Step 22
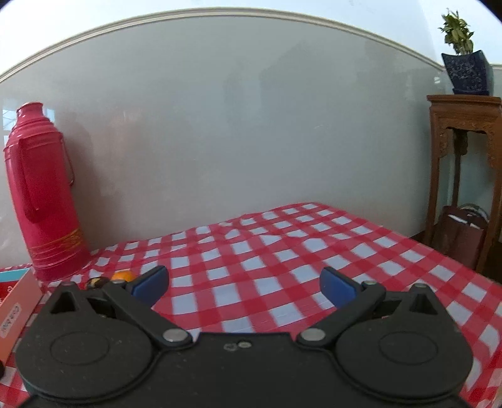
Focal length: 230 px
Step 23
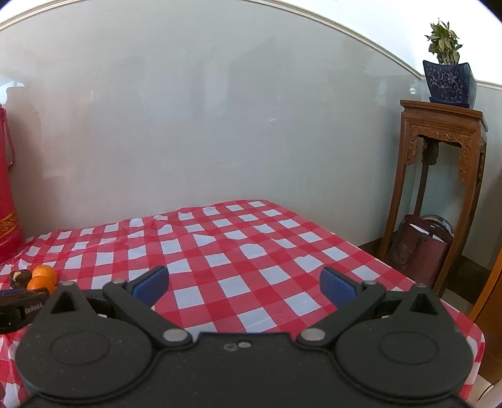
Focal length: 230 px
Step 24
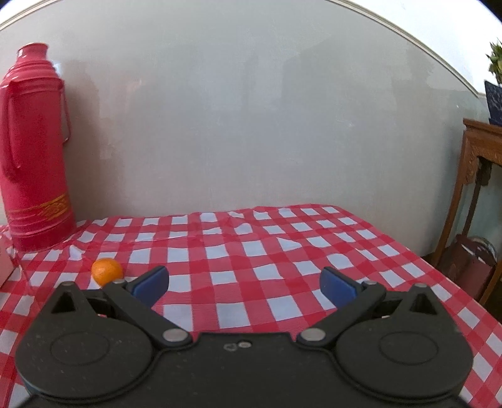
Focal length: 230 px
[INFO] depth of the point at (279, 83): 42.2 centimetres
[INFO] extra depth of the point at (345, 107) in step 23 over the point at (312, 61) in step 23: 9.3 centimetres
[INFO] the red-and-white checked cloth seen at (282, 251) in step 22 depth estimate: 37.6 centimetres
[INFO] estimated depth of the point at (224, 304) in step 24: 23.3 centimetres
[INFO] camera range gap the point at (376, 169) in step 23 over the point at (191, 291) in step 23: 50.7 centimetres
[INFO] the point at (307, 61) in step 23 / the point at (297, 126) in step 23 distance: 19.5 centimetres
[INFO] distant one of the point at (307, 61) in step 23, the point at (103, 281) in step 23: the point at (307, 61) in step 23
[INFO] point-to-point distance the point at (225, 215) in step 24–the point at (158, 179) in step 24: 15.1 centimetres
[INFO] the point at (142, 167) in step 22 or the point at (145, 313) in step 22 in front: the point at (145, 313) in step 22
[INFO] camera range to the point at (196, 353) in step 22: 4.9 centimetres
